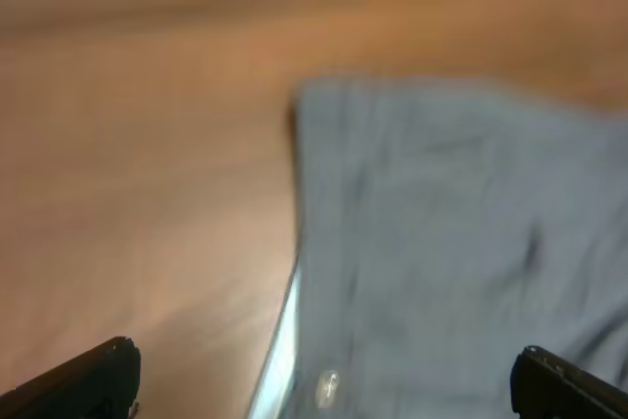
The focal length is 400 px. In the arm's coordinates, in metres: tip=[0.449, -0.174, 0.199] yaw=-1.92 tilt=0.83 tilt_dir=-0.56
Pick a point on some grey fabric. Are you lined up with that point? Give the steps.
Grey fabric: at (510, 212)
Going straight down, the gripper lands at: (262, 364)
Offset right in the image ≈ 0.225 m
Offset up in the image ≈ 0.138 m
Image right, in the arm's axes = (cos(yaw), sin(yaw)) = (cos(-1.92), sin(-1.92)) = (-0.342, -0.940)
Image up, in the arm's axes = (-sin(yaw), cos(yaw)) = (0.940, -0.342)
Move = offset right · image right + offset up · image up = 0.225 · (-0.342, -0.940) + 0.138 · (0.940, -0.342) = (0.053, -0.259) m
Target = tip + move = (0.449, -0.174) + (0.053, -0.259) = (0.502, -0.433) m
Distance to move = √(0.053² + (-0.259)²) = 0.264 m
Lined up (within 0.02 m)? 0.264 ≥ 0.02, so no
